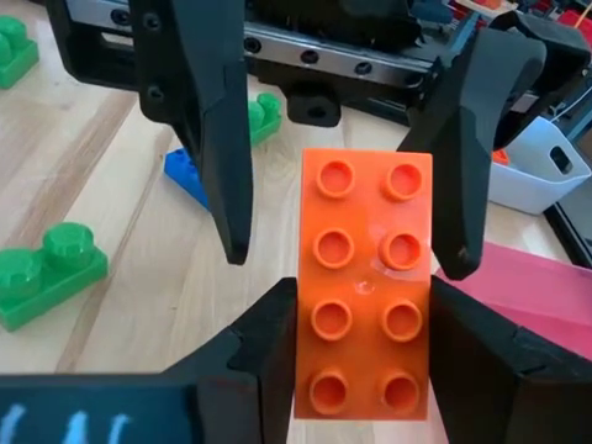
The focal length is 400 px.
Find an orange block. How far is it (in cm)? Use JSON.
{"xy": [366, 186], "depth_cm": 9.6}
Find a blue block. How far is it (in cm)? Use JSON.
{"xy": [180, 168], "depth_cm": 32.9}
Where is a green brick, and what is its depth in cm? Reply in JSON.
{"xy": [28, 279], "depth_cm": 21.2}
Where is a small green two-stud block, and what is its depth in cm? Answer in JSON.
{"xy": [4, 53], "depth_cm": 33.4}
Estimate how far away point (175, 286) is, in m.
0.275
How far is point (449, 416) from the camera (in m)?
0.083
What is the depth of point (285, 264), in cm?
32.2
